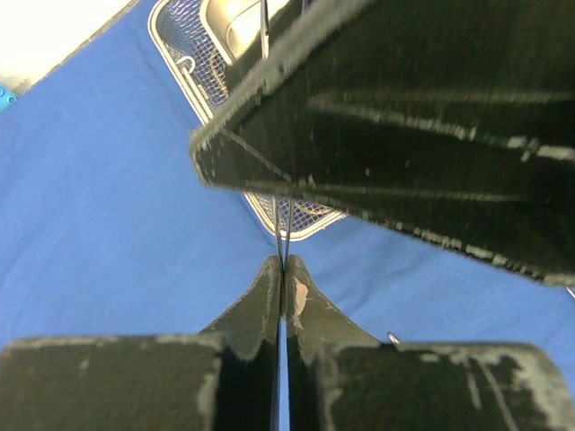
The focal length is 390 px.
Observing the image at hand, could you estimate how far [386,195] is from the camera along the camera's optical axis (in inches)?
3.03

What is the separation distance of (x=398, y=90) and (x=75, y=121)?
17.76 inches

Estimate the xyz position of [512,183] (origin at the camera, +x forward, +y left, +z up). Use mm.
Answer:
(68, -40, 6)

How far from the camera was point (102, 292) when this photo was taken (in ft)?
1.302

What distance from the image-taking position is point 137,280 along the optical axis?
0.389 metres

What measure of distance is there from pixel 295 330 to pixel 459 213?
39 millimetres

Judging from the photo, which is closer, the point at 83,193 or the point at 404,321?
the point at 404,321

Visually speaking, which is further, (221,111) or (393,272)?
(393,272)

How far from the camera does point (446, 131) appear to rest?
64mm

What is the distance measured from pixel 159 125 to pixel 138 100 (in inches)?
1.54

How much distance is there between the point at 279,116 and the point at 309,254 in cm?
29.0

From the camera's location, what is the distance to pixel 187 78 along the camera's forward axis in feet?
1.071

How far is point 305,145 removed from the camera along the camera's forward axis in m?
0.075

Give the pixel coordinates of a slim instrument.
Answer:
[283,235]

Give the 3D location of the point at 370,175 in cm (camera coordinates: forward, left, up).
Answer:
(7.6, -1.6, 0.8)

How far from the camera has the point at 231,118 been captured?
7.4cm

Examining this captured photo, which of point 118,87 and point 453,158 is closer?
point 453,158

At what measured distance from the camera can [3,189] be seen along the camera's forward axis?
1.434 feet
